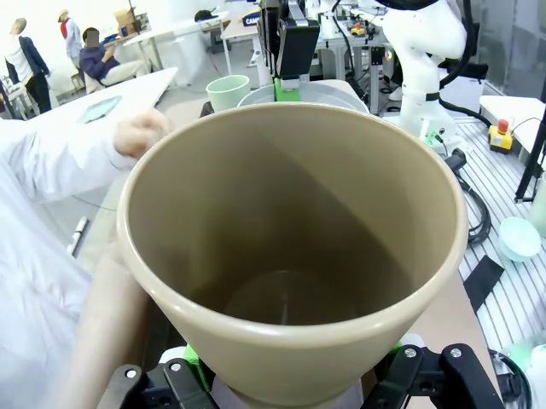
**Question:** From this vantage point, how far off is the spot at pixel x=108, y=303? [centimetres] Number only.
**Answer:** 43.7

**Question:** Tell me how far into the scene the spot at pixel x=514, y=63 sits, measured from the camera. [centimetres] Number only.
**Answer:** 242.3

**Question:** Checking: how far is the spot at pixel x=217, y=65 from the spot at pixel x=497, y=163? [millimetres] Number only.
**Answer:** 4320

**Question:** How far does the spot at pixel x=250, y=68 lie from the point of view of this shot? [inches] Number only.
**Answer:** 150.9

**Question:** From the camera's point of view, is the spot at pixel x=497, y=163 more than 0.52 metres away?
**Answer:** Yes.

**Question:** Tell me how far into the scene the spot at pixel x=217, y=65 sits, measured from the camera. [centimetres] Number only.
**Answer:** 427.5

